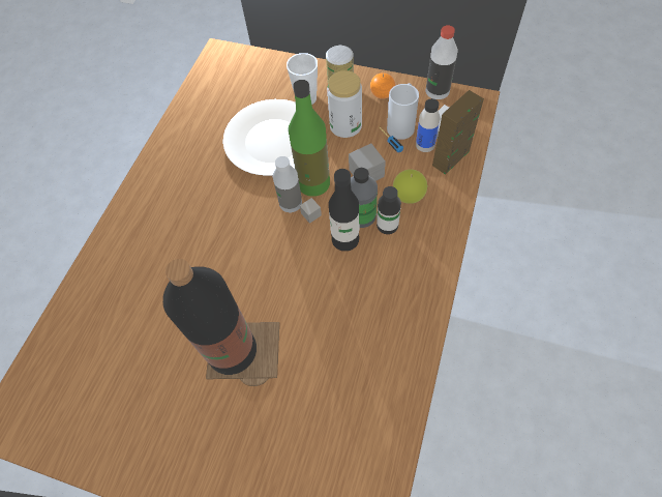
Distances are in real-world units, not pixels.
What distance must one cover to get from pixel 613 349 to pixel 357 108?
49.52 inches

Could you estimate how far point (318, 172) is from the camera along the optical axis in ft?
3.733

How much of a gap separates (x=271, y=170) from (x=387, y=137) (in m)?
0.294

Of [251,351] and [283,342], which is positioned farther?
[283,342]

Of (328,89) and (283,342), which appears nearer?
(283,342)

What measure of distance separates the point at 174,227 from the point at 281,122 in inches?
14.76

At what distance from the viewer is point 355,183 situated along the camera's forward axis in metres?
1.060

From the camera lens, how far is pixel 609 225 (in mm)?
2023

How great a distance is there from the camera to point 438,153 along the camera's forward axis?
1.188m

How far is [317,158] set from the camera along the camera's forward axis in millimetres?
1099

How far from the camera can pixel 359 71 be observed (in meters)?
1.397

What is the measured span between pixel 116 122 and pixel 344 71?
1585 millimetres

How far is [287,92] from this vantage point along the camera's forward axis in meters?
1.373

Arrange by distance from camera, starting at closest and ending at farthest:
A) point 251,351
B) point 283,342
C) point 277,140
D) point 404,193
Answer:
point 251,351 < point 283,342 < point 404,193 < point 277,140

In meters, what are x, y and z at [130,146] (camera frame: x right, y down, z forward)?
(-0.883, -0.450, 2.331)

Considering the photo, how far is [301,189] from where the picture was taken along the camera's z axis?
120.9 cm

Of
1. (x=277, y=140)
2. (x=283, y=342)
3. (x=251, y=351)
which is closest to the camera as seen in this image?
(x=251, y=351)

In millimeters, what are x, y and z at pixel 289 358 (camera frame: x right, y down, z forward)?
(-82, 215, 1029)

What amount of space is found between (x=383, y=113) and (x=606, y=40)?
178.8 centimetres

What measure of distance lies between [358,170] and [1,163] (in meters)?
1.980

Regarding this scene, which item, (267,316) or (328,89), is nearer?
(267,316)

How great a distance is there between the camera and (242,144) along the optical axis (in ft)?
4.226

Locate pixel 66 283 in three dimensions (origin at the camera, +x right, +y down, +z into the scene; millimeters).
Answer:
(-567, 74, 1133)
